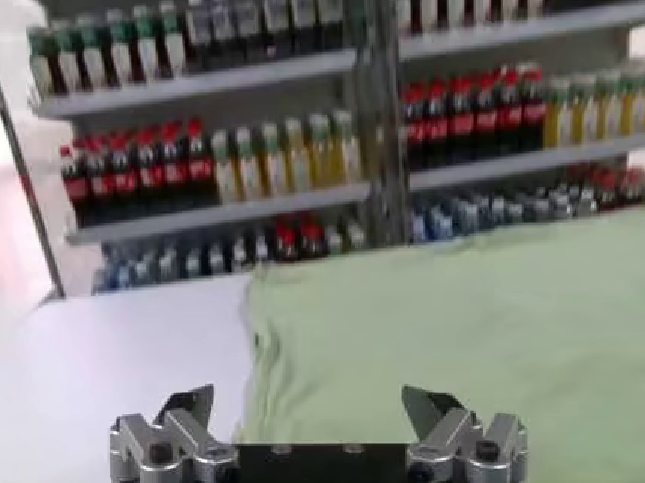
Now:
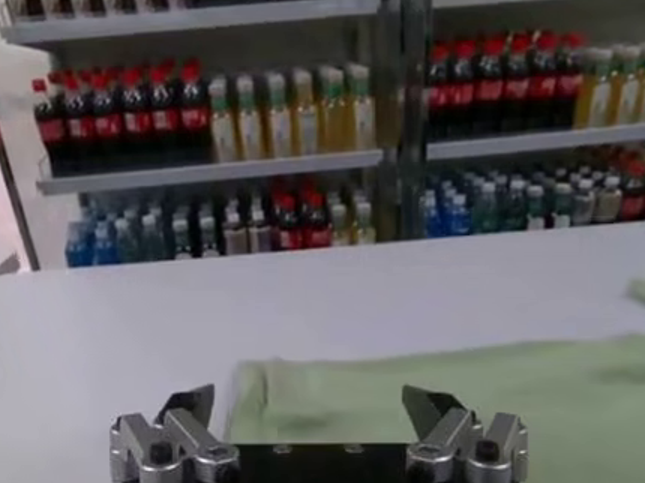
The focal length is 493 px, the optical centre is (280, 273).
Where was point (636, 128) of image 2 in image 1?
[601, 146]
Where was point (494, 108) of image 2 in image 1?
[467, 139]
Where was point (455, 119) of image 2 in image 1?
[433, 151]
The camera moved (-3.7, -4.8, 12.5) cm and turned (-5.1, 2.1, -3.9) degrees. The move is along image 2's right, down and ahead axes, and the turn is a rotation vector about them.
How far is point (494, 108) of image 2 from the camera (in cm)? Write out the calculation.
In image 1: (467, 139)
Lens distortion: small
With the camera's turn undone = (467, 139) rotated by (5.1, -2.1, 3.9) degrees = (462, 106)
Shift in x = 462 - 494 = -32 px
Pixels from centre = 462 - 280 = 182 px
Depth = (focal length * move right - pixels from centre * move ahead) / shift = (493 * (-3.7) - 182 * 12.5) / (-32) = (-1824.1 - 2275) / (-32) = -4099.1 / (-32) = 128.1 cm
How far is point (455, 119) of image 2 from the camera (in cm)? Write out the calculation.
In image 1: (433, 151)
Lens distortion: small
With the camera's turn undone = (433, 151) rotated by (5.1, -2.1, 3.9) degrees = (427, 115)
Shift in x = 427 - 455 = -28 px
Pixels from centre = 427 - 280 = 147 px
Depth = (focal length * move right - pixels from centre * move ahead) / shift = (493 * (-3.7) - 147 * 12.5) / (-28) = (-1824.1 - 1837.5) / (-28) = -3661.6 / (-28) = 130.8 cm
